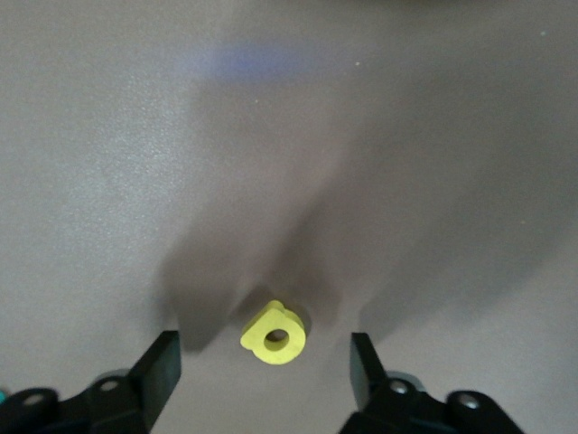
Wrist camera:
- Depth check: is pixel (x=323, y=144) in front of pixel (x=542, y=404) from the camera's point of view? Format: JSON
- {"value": true}
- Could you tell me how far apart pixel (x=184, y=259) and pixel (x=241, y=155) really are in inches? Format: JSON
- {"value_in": 2.0}
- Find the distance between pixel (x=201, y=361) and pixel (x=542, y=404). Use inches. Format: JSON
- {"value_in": 6.8}
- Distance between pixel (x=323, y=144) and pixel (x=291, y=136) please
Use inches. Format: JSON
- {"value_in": 0.5}
